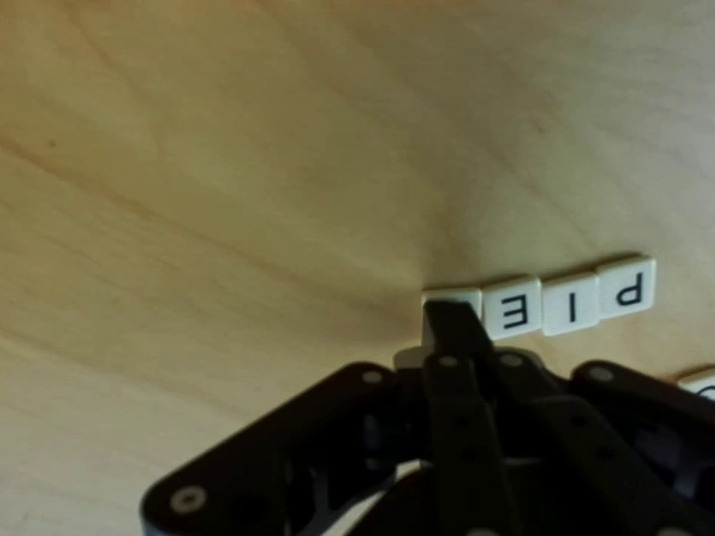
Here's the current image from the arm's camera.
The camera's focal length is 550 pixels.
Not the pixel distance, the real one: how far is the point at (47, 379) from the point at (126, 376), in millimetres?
24
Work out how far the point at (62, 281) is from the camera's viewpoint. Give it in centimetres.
15.5
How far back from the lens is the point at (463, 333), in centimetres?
14.4
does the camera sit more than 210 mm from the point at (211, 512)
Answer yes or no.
No
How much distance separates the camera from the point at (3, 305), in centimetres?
15.6
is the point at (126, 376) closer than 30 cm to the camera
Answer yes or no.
Yes
